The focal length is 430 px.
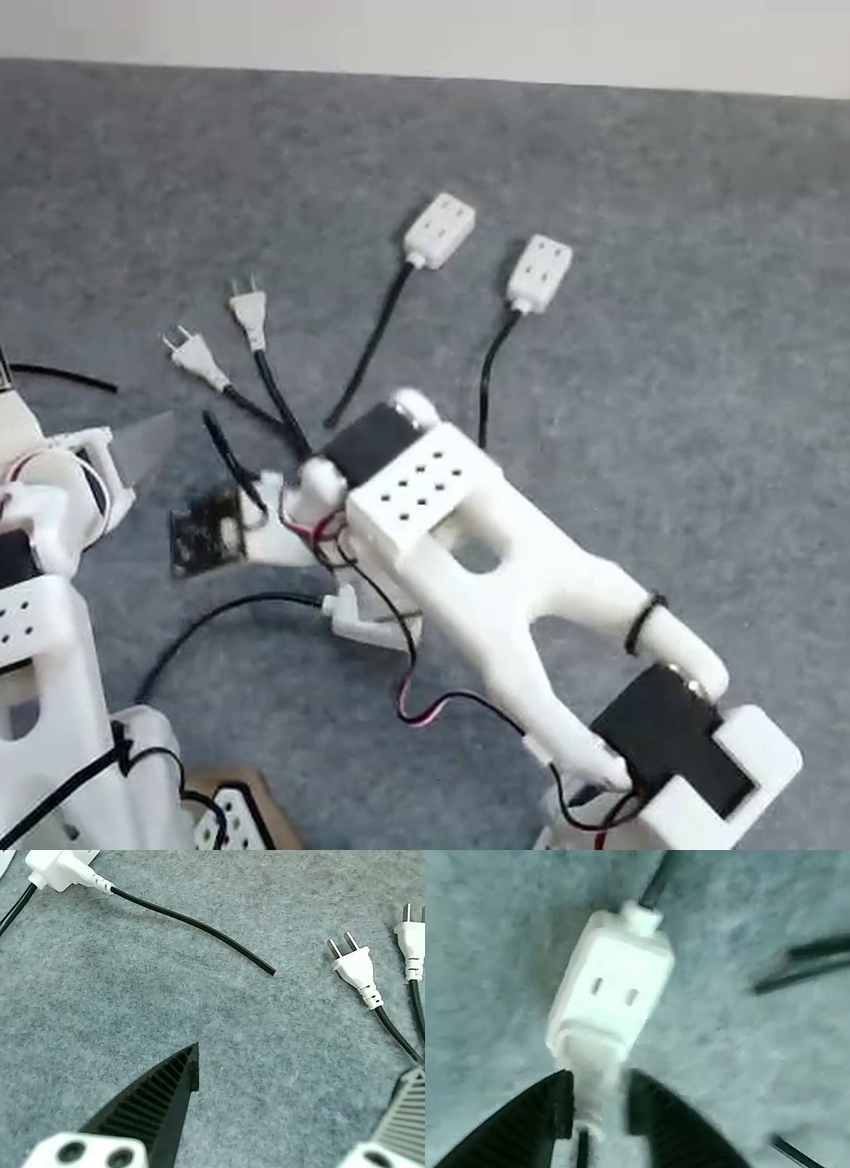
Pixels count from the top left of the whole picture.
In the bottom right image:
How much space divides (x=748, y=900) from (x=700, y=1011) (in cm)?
4.4

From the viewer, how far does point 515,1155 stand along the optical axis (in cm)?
9.2

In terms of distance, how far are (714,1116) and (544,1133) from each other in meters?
0.104

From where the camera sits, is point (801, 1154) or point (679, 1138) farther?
point (801, 1154)

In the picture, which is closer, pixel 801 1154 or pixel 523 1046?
pixel 523 1046

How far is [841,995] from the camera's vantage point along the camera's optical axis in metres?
0.161

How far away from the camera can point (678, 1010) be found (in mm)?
163

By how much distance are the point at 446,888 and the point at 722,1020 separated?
110 mm

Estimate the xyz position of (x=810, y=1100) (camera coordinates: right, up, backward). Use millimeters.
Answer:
(72, -38, -183)

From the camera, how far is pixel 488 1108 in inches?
7.33

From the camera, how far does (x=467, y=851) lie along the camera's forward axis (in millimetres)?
135

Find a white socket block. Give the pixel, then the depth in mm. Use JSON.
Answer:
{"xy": [611, 991], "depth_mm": 125}

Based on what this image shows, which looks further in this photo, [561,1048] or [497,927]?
[497,927]

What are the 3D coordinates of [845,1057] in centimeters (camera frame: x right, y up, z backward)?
(8.1, -1.9, -17.3)

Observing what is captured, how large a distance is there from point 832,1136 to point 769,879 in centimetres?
11.9

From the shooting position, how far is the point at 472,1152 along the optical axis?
3.50 inches

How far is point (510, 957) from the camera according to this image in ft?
0.502

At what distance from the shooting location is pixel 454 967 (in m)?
0.155
